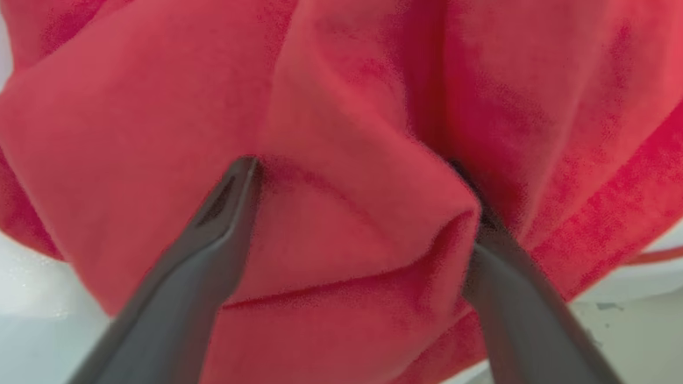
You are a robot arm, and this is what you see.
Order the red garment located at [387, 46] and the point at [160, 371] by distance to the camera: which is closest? the point at [160, 371]
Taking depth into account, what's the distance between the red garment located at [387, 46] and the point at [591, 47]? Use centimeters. about 3.7 cm
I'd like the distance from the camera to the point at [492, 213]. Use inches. about 3.5 in
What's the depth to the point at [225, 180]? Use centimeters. about 9.2 cm
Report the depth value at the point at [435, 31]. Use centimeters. about 8.6 cm
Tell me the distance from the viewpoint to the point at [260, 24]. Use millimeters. about 94 mm
